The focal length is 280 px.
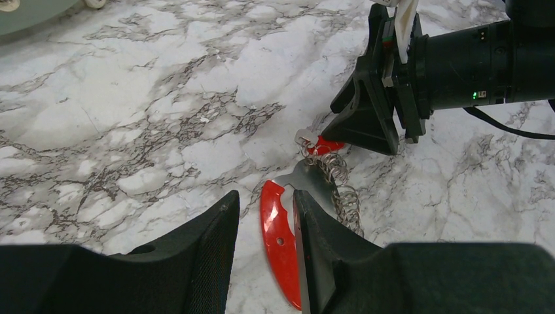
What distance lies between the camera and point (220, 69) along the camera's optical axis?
1.050ft

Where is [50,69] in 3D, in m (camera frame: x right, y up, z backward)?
(-0.219, 0.088, -0.268)

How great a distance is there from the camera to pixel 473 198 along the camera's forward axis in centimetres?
34.3

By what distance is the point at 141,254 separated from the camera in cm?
6.6

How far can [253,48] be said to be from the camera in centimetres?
34.6

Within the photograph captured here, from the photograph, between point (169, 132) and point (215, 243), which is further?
point (169, 132)

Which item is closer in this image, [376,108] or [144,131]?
[376,108]

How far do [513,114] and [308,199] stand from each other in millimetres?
469

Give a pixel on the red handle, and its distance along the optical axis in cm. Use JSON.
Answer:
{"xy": [279, 242], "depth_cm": 25.6}

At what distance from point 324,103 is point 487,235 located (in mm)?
244

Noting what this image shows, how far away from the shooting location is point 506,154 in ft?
1.28

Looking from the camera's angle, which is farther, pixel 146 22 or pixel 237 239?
pixel 146 22

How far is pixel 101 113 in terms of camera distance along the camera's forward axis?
0.26 metres

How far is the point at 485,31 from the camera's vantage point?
18.9 centimetres

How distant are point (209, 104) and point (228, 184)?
0.09 metres

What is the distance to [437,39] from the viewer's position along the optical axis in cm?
20.7

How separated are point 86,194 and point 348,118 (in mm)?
234

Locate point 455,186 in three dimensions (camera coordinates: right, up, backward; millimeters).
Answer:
(214, -32, -343)
